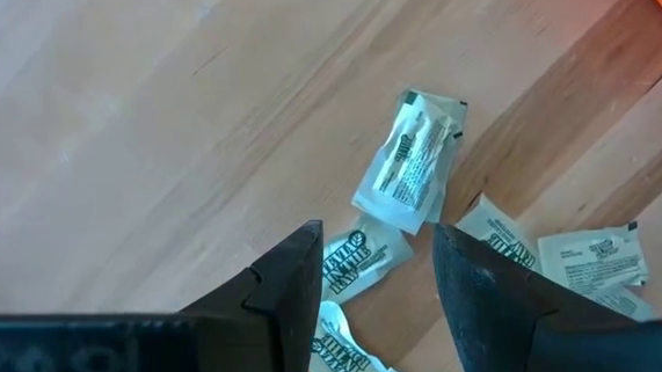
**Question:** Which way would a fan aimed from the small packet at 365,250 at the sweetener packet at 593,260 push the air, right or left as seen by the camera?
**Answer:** right

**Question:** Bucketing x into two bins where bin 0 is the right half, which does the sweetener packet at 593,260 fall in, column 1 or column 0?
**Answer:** column 0

